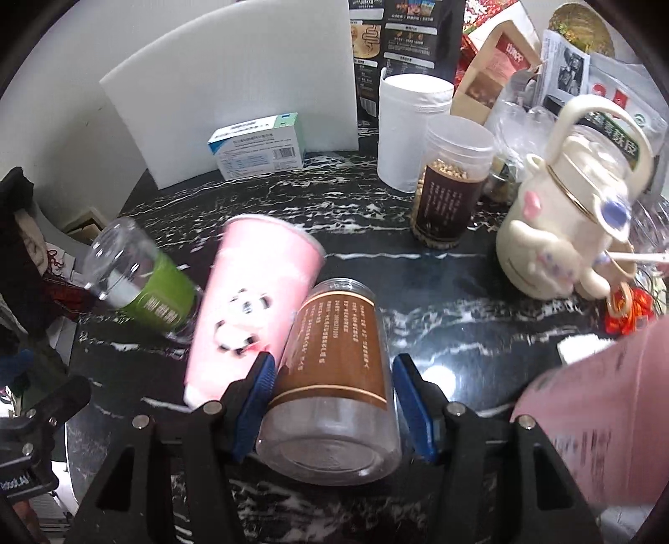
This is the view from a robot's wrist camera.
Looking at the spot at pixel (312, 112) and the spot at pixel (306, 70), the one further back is the spot at pixel (312, 112).
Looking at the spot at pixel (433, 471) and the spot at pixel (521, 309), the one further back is the spot at pixel (521, 309).
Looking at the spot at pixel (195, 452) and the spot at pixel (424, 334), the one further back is the spot at pixel (424, 334).
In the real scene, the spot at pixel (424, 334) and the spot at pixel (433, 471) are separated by 5 inches, point to point.
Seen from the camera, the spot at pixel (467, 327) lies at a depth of 8 inches.
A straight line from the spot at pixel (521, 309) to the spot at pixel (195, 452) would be 11 inches long.
